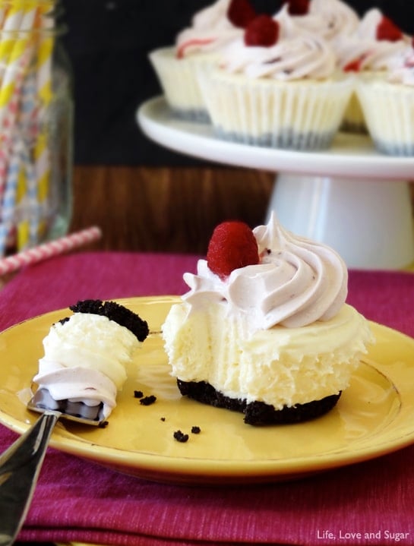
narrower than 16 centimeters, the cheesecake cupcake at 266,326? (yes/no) yes
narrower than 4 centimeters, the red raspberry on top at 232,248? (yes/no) yes
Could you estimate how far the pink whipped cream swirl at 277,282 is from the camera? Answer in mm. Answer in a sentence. The estimated depth of the pink whipped cream swirl at 277,282 from the camera is 482 millimeters.
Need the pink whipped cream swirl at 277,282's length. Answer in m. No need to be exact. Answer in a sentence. Lengthwise, the pink whipped cream swirl at 277,282 comes in at around 0.06 meters.
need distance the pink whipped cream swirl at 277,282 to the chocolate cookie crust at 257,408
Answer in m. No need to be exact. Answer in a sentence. From the pink whipped cream swirl at 277,282 to the chocolate cookie crust at 257,408 it is 0.04 meters.
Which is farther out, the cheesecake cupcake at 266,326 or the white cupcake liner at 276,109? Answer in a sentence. Comparing the cheesecake cupcake at 266,326 with the white cupcake liner at 276,109, the object at greater depth is the white cupcake liner.
